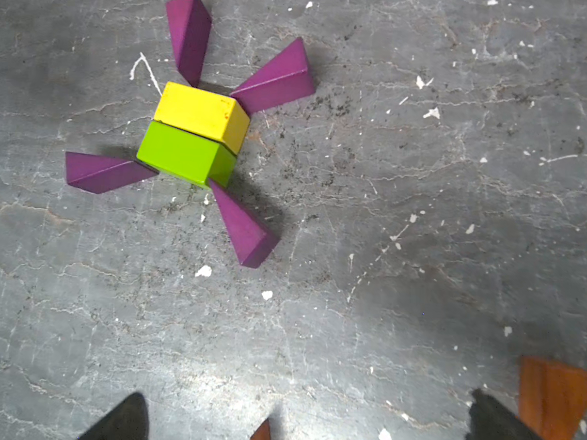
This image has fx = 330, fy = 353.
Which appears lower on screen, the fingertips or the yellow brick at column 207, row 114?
The fingertips.
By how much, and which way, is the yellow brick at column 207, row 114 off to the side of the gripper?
Left by 7.9 centimeters.
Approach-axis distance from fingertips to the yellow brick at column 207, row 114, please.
17.6 centimeters.
